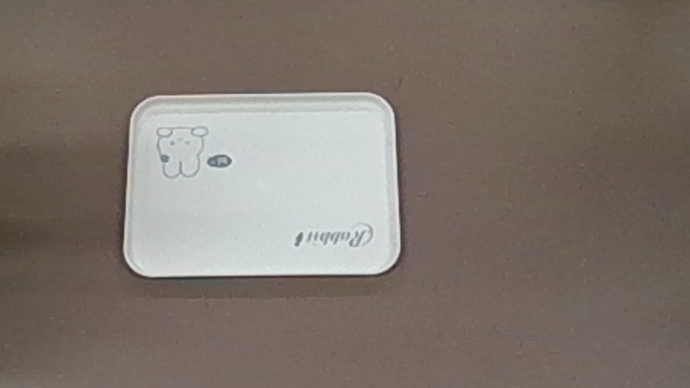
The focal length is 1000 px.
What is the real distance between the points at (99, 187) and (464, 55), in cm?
45.8
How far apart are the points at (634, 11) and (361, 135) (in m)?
0.372
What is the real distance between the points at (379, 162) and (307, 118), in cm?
9.8
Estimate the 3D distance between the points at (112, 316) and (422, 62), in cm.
46.7
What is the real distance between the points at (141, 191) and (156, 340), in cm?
17.2
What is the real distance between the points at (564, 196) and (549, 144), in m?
0.066
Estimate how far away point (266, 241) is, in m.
1.111
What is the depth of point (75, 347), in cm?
108.1
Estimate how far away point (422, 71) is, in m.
1.186
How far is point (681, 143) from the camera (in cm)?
114.8
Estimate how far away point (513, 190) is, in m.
1.129
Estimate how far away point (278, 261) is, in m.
1.103
